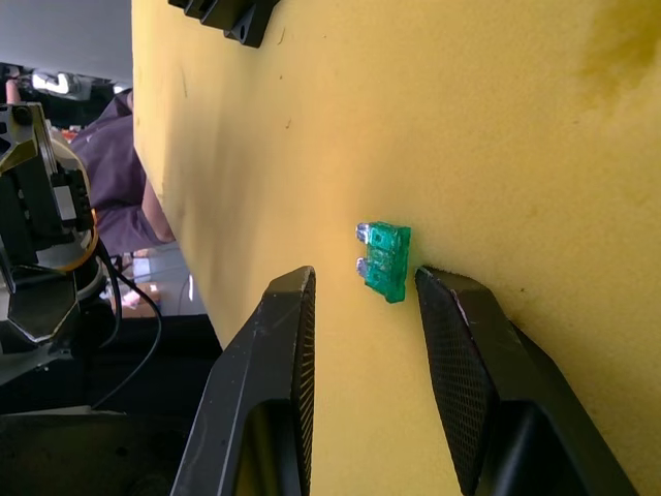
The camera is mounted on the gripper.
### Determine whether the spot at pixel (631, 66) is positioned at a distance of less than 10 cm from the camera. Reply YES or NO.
YES

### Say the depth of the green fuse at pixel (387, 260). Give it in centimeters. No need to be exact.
10 cm

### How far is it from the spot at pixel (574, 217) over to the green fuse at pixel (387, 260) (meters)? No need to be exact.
0.04 m

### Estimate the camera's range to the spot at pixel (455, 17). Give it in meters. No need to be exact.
0.08 m

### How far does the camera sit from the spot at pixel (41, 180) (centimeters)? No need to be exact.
20 cm

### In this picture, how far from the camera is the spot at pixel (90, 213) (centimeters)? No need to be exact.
22 cm

